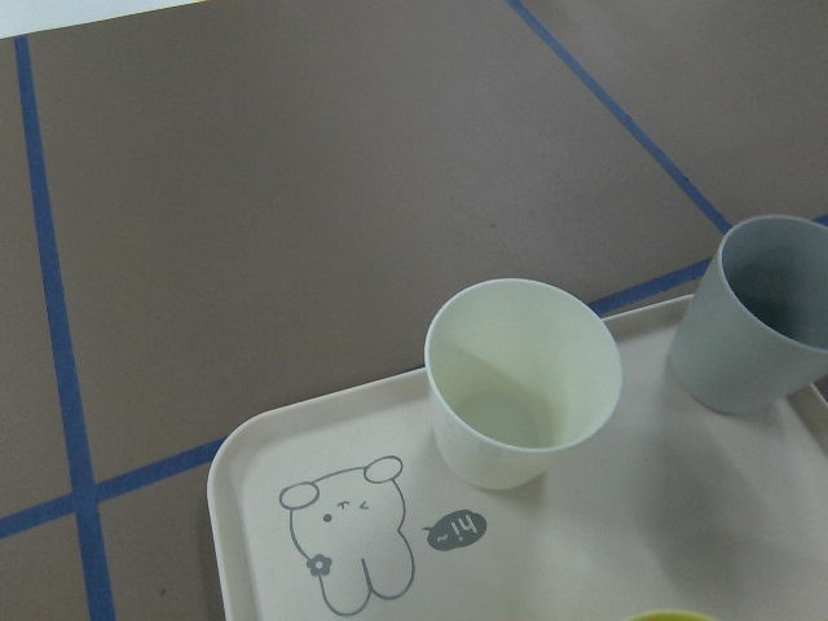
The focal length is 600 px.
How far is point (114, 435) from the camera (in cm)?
29.7
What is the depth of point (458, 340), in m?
0.27
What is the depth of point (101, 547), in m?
0.27
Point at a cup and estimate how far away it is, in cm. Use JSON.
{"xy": [748, 346], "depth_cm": 25.7}
